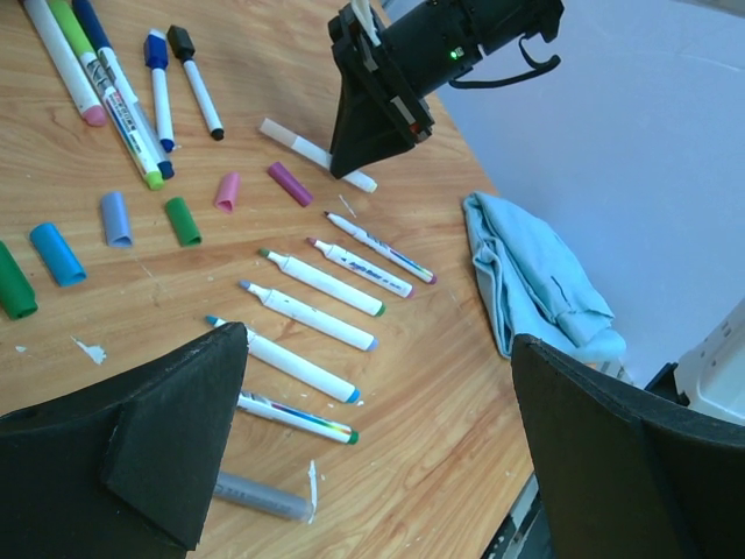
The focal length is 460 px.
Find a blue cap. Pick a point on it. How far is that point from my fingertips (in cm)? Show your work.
Where the fingertips would meet: at (377, 340), depth ≈ 14.9 cm
Blue cap: at (68, 273), depth ≈ 21.8 cm
Ahead = object depth − fingertip depth = 21.8 − 14.9 = 6.9 cm
Right of the fingertips ≈ -15.0 cm
Down from the fingertips ≈ -2.4 cm
Distance = √(ahead² + right² + down²) = √(6.9² + (-15.0)² + (-2.4)²) = 16.7 cm
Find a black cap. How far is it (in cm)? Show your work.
Pixel: (179, 40)
Edge pixels: (172, 25), (189, 59)
Size in pixels = √((189 − 172)² + (59 − 25)²) = 38 px
Real size ≈ 3.0 cm
Distance from the camera = focal length × real size ÷ size in pixels = 460 × 3.0 ÷ 38 = 36.3 cm
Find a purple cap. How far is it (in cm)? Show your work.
Pixel: (283, 177)
Edge pixels: (272, 165), (310, 203)
Size in pixels = √((310 − 272)² + (203 − 165)²) = 54 px
Real size ≈ 4.2 cm
Distance from the camera = focal length × real size ÷ size in pixels = 460 × 4.2 ÷ 54 = 35.8 cm
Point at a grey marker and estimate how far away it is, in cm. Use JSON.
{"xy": [239, 489], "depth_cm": 22.2}
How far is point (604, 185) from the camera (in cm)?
69.1
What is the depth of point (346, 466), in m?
0.282
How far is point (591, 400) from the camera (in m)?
0.092
